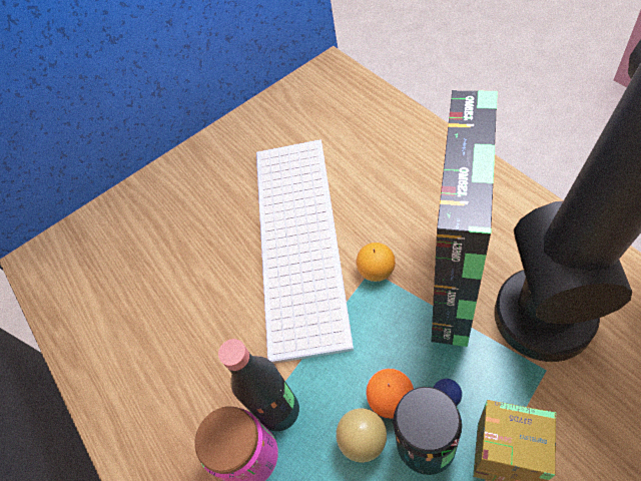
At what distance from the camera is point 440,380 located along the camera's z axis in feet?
2.337

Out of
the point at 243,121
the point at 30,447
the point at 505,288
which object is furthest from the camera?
the point at 243,121

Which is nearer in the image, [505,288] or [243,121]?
[505,288]

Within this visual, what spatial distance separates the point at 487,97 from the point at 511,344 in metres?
0.350

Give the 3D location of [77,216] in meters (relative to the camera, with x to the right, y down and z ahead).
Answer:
(-0.478, -0.046, 1.025)

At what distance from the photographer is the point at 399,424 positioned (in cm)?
58.7

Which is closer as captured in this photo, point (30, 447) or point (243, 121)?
point (30, 447)

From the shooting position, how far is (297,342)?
2.590ft

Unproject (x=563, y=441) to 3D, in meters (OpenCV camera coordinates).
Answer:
(0.315, 0.260, 0.675)

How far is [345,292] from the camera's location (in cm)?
84.2

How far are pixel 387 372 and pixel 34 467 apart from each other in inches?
24.24

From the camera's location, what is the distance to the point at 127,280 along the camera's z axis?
3.030 ft

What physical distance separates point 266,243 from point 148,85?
374 millimetres

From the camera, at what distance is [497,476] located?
0.630 m

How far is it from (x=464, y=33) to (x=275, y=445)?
6.897 feet

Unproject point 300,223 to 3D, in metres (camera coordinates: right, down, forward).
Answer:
(-0.034, -0.029, 0.909)

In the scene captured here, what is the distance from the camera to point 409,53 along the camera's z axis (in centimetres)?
228.4

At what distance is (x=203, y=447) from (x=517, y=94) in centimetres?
187.9

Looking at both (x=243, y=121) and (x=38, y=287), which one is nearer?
(x=38, y=287)

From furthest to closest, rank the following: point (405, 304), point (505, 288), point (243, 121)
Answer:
point (243, 121), point (405, 304), point (505, 288)

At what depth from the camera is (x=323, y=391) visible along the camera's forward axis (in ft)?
2.493

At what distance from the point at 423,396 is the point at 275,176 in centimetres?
52.2

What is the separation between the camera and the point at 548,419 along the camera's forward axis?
58.3 centimetres
